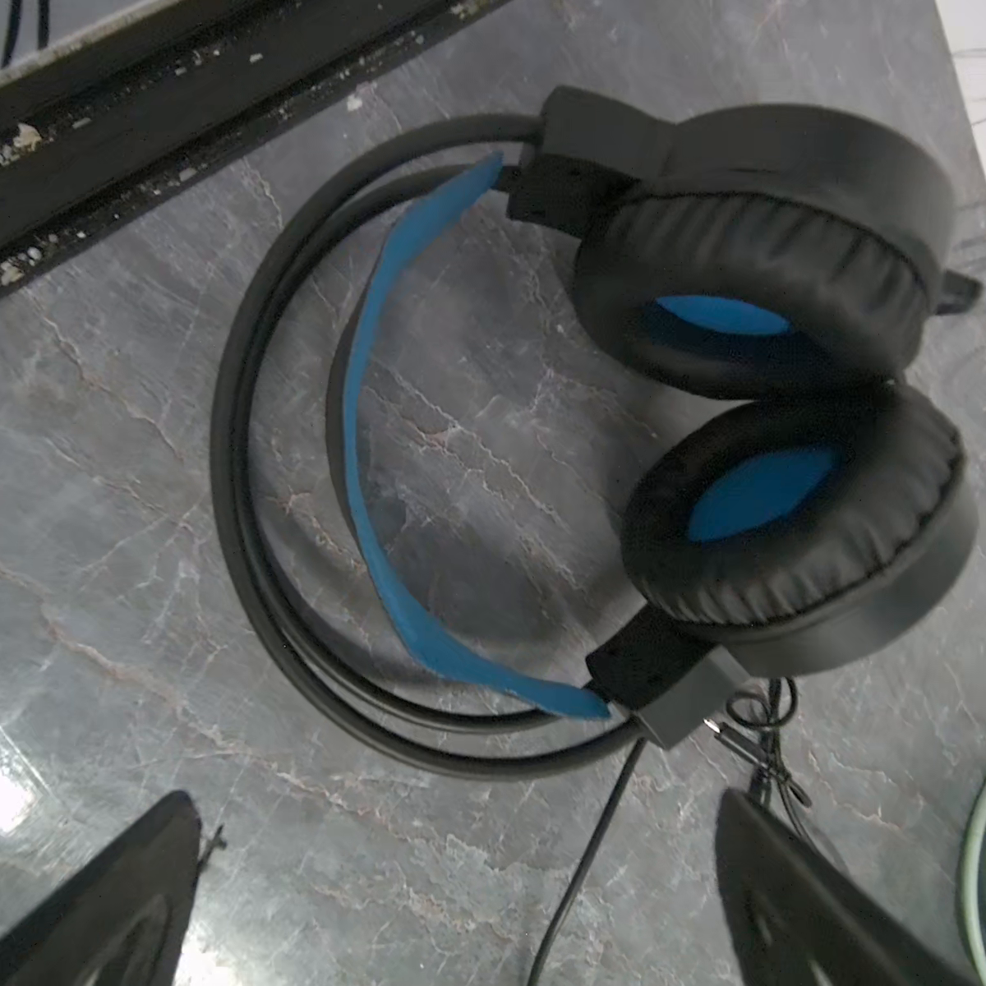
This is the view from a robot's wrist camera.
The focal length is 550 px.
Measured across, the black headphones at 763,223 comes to 8.0in.
